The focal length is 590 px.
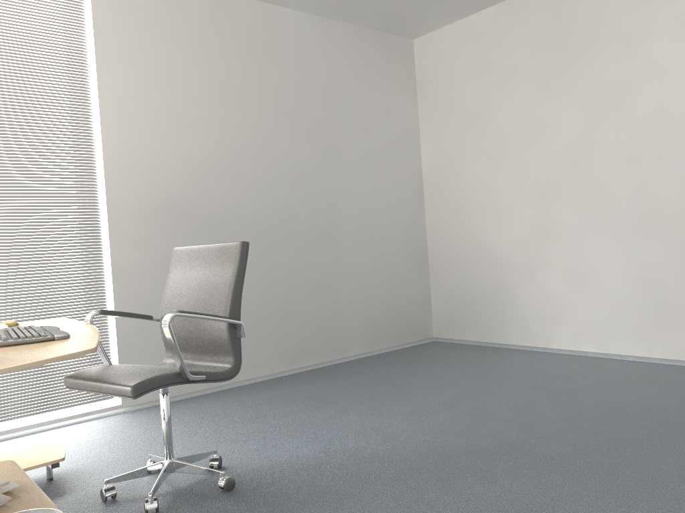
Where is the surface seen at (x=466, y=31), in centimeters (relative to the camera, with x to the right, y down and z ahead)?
(112, -204, 538)

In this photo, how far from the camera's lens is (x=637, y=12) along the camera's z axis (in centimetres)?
424

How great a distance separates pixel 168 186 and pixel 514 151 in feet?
9.41

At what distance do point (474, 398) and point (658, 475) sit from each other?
1388mm

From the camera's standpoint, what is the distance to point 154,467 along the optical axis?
2.54 metres

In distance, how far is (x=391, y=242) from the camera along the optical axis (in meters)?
5.58

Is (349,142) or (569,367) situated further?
(349,142)

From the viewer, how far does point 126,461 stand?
116 inches

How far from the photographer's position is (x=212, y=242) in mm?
4383

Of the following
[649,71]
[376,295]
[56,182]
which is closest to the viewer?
[56,182]

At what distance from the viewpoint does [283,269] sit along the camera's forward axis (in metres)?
4.78

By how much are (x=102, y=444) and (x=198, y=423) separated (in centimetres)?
54

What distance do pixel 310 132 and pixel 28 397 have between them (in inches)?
113

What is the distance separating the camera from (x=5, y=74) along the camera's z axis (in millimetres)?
3607

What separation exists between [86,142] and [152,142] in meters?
0.43

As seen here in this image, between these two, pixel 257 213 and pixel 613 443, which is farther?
pixel 257 213

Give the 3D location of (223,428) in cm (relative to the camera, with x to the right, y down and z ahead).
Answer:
(-68, 98, 339)

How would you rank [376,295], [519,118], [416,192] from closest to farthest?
[519,118], [376,295], [416,192]

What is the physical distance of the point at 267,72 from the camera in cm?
475

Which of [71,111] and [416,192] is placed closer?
[71,111]

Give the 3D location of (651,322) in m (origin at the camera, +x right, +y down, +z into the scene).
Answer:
(2.24, 0.48, 4.30)

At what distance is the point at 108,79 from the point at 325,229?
2039 millimetres

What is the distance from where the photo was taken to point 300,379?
4.53 m
